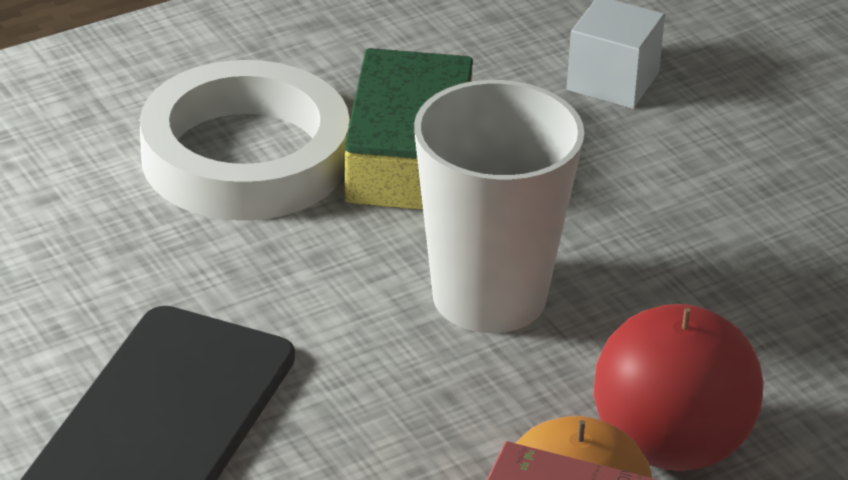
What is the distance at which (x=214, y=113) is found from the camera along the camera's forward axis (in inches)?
53.13

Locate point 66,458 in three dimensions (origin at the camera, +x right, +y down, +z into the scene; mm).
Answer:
(-156, 95, 1135)

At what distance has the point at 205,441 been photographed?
1146mm

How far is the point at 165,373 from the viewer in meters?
1.180

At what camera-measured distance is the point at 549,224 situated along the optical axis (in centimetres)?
118.5

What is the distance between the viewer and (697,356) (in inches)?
43.76

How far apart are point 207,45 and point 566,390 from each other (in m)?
0.329

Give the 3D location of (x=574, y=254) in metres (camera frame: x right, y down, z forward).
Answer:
(0.073, 0.007, 1.270)

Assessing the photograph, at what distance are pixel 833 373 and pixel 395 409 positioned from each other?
0.205 m

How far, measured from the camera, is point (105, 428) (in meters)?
1.150

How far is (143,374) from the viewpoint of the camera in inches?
46.44

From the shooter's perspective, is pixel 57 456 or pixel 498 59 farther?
pixel 498 59

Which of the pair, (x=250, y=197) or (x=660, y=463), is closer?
(x=660, y=463)

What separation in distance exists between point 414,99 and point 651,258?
0.474 feet

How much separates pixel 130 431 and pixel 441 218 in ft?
0.559

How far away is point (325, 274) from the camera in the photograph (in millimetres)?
1253

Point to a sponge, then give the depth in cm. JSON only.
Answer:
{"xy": [391, 121], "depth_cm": 128.8}

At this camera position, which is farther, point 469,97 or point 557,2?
point 557,2
